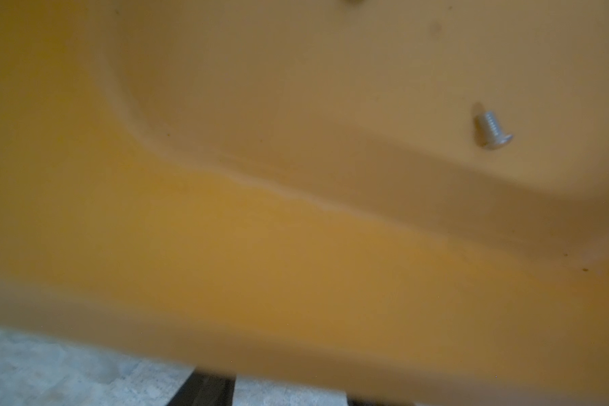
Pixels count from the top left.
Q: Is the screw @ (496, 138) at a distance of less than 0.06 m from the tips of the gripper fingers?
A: No.
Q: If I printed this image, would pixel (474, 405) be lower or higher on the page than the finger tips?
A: Lower.
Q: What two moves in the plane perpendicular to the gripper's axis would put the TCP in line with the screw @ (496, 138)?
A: Right: 0.075 m, up: 0.073 m.
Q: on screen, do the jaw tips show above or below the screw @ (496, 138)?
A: Below.
